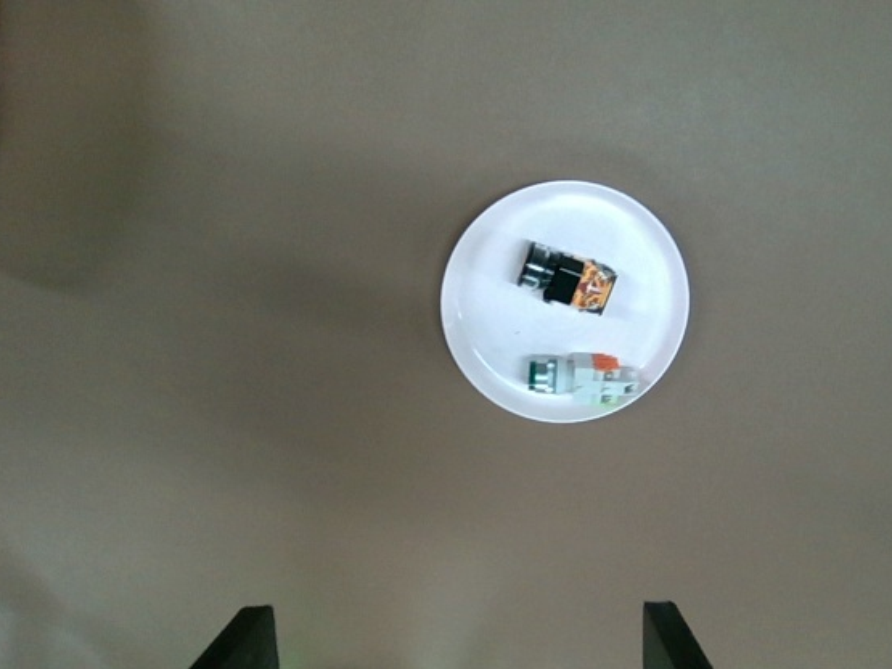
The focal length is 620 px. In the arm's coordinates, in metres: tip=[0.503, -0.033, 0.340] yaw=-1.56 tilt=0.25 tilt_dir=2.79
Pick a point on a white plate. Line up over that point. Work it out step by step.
White plate: at (499, 322)
Going straight down, the gripper lands at: (521, 314)
Error right in the image ≈ -0.017 m
Error up in the image ≈ -0.007 m
Image right, in the arm's axes = (cos(yaw), sin(yaw)) = (cos(-1.56), sin(-1.56)) = (0.011, -1.000)
Image up, in the arm's axes = (-sin(yaw), cos(yaw)) = (1.000, 0.011)
Move = error right · image right + error up · image up = -0.017 · (0.011, -1.000) + (-0.007) · (1.000, 0.011) = (-0.007, 0.017) m
Goal = tip + move = (0.503, -0.033) + (-0.007, 0.017) = (0.496, -0.016) m
Distance to move = √((-0.007)² + 0.017²) = 0.018 m
Lined up before moving (within 0.02 m)? 0.018 < 0.02, so yes
